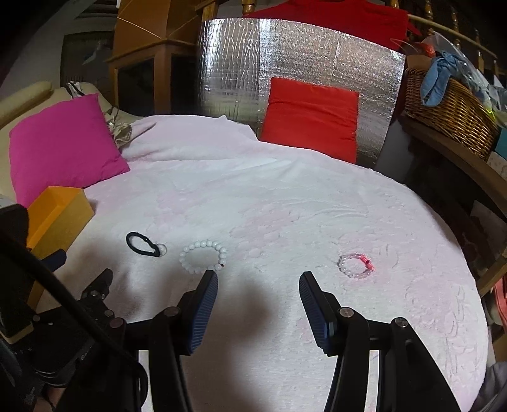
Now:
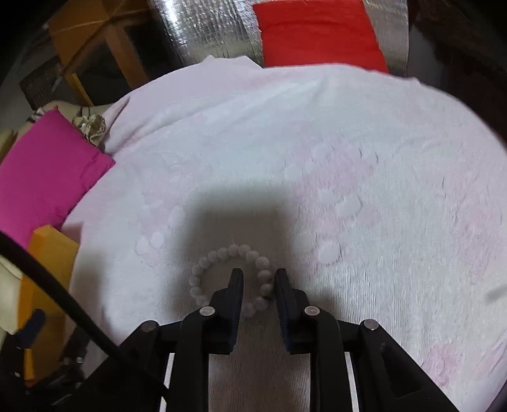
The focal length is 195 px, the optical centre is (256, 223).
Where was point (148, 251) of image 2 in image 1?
[157, 232]
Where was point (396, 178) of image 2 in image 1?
[306, 229]
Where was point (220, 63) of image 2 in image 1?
[229, 125]
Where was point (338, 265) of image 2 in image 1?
[258, 258]
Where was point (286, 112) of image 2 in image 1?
[259, 180]
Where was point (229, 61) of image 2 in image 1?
[235, 125]
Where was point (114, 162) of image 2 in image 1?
[129, 169]
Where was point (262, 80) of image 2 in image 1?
[254, 150]
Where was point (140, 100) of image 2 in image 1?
[163, 129]
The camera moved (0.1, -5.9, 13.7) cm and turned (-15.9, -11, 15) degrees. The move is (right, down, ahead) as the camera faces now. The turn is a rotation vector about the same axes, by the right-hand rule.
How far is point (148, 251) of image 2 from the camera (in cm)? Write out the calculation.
Match in image 1: (157, 232)
Lens distortion: too large to triangulate
Depth ≈ 16.2 cm
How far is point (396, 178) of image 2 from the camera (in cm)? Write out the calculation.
Match in image 1: (306, 229)
Lens distortion: too large to triangulate
Depth ≈ 13.5 cm
